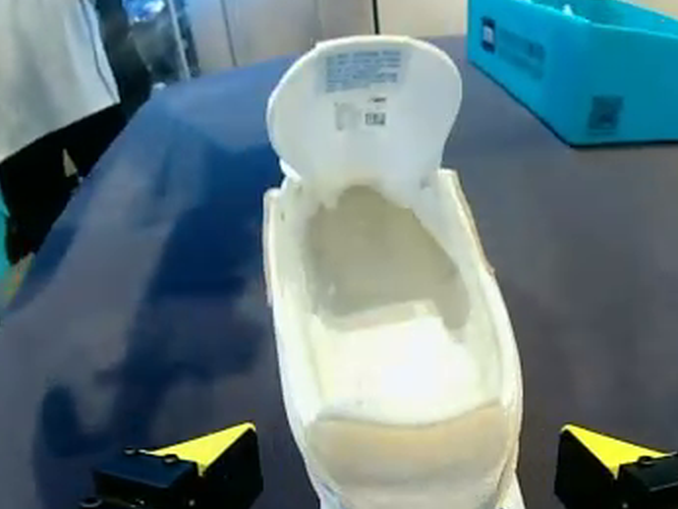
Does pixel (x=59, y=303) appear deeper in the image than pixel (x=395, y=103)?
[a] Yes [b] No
[a]
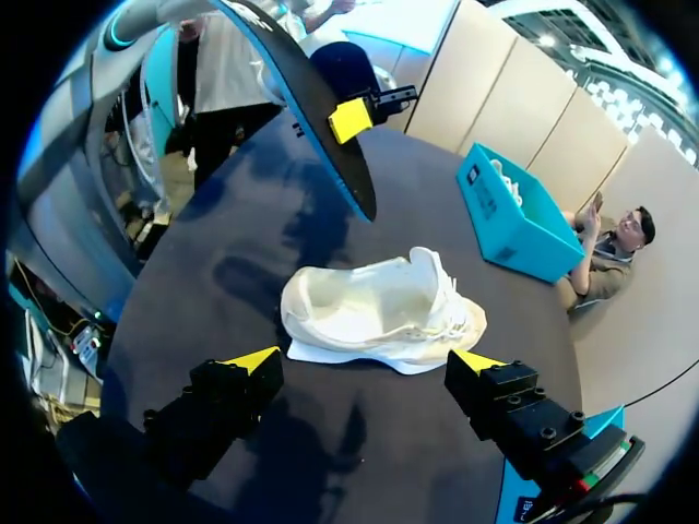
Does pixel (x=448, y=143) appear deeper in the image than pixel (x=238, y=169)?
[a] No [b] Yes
[b]
